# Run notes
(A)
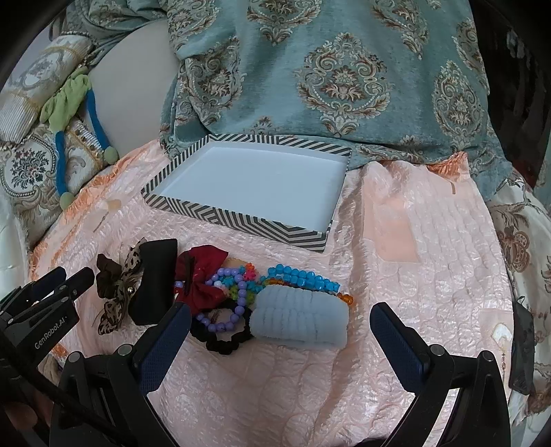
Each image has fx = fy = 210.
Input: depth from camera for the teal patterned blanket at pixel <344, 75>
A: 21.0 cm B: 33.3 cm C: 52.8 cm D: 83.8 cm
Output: B
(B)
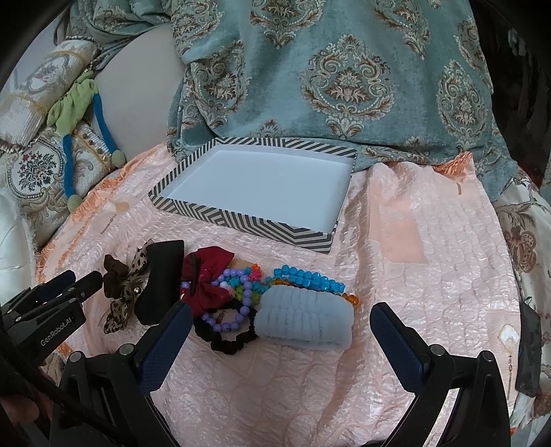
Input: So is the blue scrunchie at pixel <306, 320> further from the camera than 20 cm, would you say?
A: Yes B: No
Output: B
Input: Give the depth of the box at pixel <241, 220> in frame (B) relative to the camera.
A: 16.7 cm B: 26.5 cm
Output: B
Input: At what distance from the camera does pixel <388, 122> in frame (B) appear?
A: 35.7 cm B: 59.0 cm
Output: A
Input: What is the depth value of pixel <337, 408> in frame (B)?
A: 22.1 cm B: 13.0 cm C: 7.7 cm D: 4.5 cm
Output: B
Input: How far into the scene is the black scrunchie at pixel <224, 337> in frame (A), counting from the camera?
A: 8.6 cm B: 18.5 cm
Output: B
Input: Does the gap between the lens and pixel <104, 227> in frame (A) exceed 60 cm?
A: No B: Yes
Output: A
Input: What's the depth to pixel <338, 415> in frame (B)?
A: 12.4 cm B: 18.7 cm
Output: A
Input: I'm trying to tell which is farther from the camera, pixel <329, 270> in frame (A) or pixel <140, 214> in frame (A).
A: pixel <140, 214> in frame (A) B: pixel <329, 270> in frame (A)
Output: A
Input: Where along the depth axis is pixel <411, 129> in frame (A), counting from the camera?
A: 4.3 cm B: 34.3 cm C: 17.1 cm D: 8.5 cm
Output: B
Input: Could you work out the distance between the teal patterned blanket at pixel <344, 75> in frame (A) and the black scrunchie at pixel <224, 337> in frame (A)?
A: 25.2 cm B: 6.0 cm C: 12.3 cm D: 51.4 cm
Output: D
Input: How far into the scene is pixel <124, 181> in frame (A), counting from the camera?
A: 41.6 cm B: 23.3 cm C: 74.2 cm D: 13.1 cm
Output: A
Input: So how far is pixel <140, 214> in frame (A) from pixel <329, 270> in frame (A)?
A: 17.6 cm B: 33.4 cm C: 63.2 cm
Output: B
